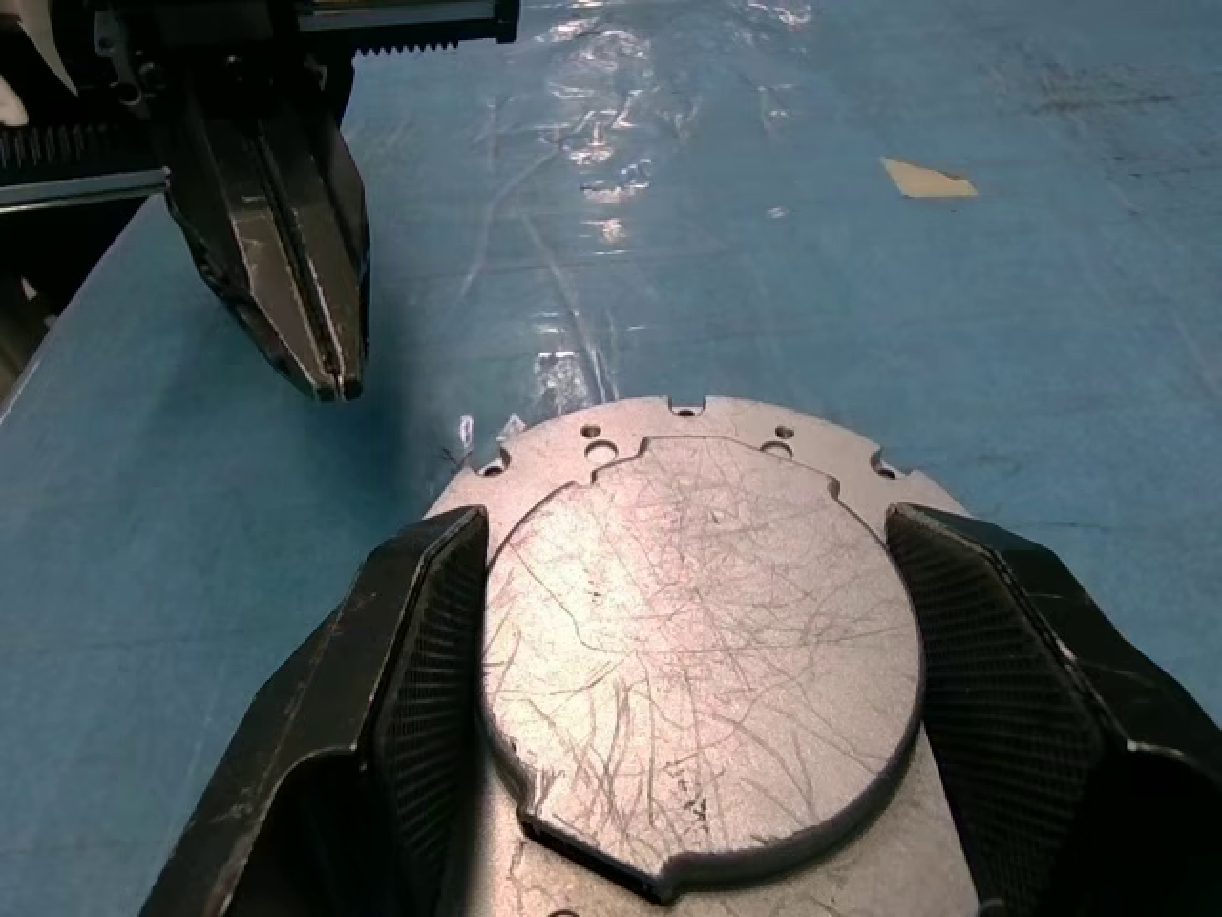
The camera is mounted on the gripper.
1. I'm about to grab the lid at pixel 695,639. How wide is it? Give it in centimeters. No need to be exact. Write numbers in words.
Five centimetres.
